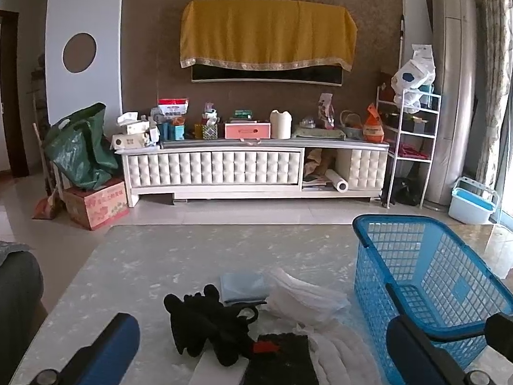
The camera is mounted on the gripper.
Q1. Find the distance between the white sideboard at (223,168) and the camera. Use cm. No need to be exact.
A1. roughly 171 centimetres

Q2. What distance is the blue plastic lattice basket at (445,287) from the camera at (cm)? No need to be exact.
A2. roughly 41 centimetres

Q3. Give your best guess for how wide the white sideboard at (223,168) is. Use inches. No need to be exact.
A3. roughly 14 inches

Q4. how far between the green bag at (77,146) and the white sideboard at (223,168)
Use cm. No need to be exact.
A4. roughly 87 centimetres

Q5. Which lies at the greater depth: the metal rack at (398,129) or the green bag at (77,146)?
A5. the metal rack

